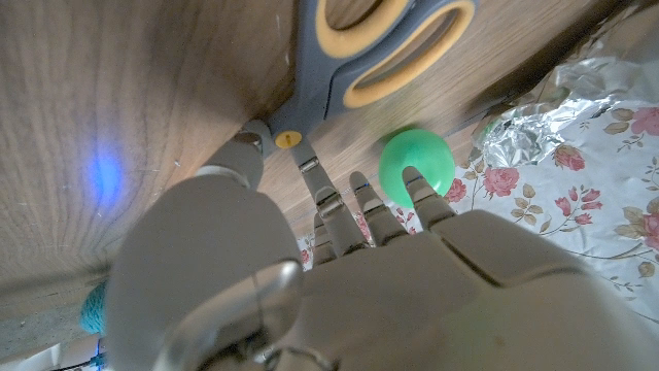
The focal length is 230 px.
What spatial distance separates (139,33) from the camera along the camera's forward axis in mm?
78

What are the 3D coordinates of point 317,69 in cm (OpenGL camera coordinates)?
(-0.3, 5.0, -10.2)

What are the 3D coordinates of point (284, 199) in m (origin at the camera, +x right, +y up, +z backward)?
(-0.055, -0.011, -0.316)

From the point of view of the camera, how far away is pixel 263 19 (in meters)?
0.087

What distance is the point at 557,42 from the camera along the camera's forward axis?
0.554 ft

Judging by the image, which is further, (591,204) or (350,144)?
(591,204)

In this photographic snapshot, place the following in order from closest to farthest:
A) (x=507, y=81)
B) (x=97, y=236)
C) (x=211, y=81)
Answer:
(x=211, y=81) < (x=507, y=81) < (x=97, y=236)

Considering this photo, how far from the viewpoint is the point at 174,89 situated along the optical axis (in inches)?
4.04

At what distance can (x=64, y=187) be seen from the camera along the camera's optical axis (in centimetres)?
14.1

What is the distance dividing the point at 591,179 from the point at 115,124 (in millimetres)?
607

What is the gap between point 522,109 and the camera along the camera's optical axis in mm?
177

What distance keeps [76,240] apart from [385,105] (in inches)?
12.08

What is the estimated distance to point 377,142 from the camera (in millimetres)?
235

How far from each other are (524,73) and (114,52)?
278 millimetres

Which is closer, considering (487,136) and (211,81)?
(211,81)

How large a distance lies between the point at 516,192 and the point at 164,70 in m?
0.572

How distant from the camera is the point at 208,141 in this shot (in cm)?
14.5

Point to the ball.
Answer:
[414,164]
